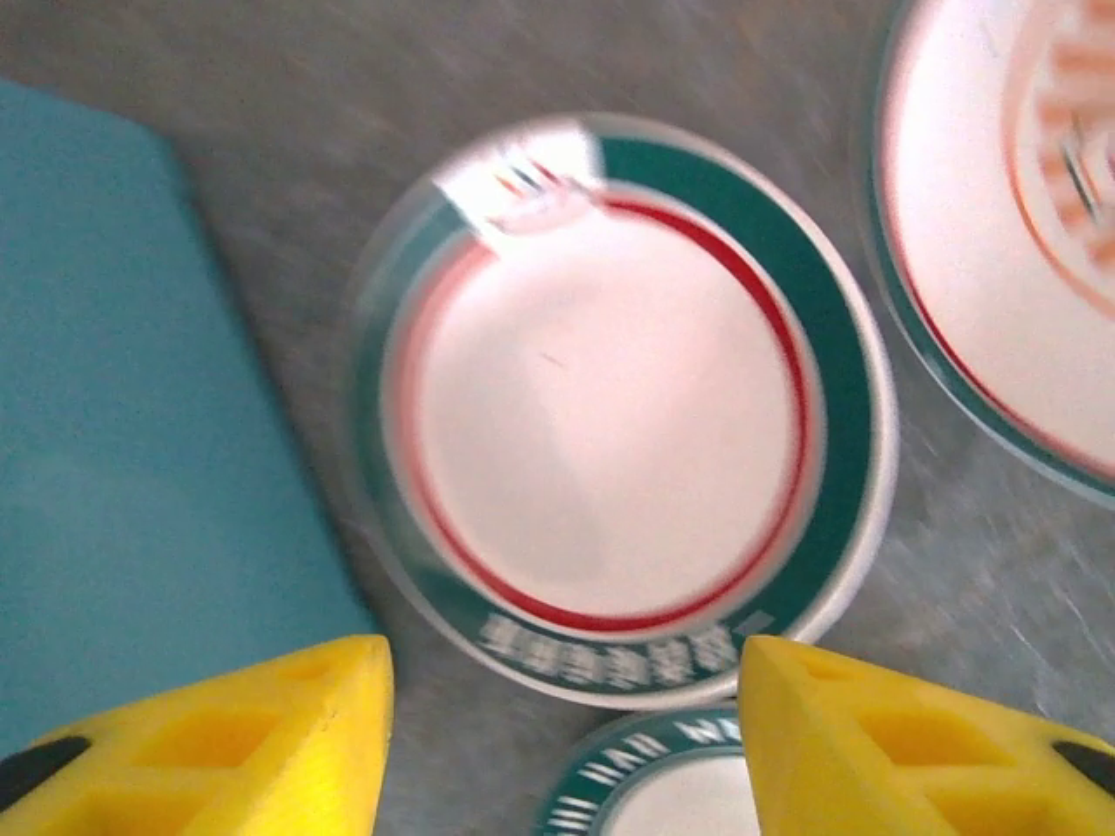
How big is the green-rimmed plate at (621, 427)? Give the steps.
True size: about 17.9 cm
Edges: (620, 119), (620, 706)
Size in pixels = 706 - 119 = 587 px
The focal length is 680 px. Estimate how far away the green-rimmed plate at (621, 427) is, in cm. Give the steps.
Depth = focal length * true size / size in pixels = 680 * 17.9 / 587 = 20.7 cm
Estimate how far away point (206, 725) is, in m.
0.071
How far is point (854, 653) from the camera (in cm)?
20.3
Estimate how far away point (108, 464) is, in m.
0.209
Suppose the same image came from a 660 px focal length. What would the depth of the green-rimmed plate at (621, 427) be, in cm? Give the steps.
Depth = focal length * true size / size in pixels = 660 * 17.9 / 587 = 20.1 cm
